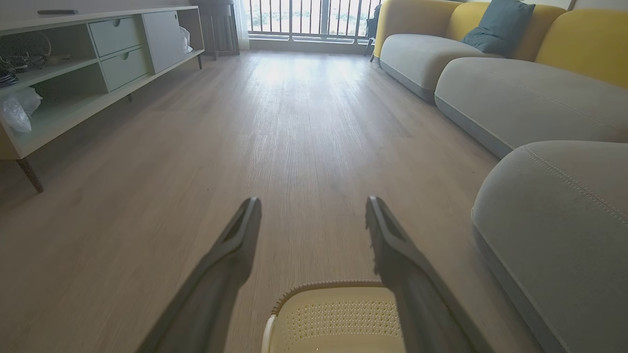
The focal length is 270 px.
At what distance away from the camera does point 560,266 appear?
435mm

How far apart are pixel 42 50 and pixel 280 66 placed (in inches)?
69.56

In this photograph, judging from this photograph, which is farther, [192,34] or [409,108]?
[192,34]

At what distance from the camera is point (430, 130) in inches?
54.91

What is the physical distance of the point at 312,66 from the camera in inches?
98.47

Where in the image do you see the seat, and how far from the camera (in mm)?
[587,231], 399 mm

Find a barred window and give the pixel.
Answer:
(317, 7)

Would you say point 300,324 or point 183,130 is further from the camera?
point 183,130

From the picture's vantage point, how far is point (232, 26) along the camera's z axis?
8.742 feet

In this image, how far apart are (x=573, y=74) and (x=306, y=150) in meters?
1.184

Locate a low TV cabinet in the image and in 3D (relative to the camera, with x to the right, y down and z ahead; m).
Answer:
(80,59), at (-0.938, -0.470, 1.056)

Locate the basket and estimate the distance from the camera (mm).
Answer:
(335, 319), 501 mm

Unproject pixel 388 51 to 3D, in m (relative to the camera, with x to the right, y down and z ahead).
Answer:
(0.626, -1.052, 2.228)

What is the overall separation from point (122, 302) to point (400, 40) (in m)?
2.283

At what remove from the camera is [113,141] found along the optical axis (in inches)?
47.37

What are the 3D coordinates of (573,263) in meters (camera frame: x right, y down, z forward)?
(0.424, 0.142, 0.413)

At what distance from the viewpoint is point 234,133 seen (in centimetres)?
128.2

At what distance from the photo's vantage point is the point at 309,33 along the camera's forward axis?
10.607 feet

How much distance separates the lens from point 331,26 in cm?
321.0

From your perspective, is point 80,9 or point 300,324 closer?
point 300,324

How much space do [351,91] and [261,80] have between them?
2.282ft
